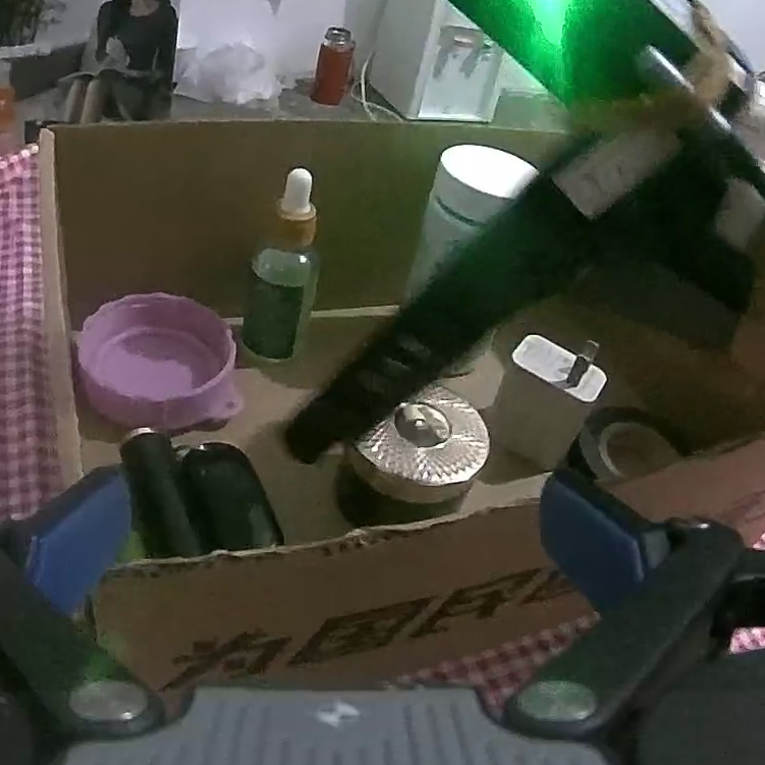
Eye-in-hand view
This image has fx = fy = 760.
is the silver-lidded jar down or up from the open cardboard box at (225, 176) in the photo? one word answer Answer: down
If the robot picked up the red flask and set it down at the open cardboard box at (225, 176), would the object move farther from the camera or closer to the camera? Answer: closer
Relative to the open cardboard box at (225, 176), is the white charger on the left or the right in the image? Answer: right
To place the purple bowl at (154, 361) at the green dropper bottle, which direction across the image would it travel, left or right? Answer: right
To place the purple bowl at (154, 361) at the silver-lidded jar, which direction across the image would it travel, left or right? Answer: right
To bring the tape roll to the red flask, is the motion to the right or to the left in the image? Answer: left
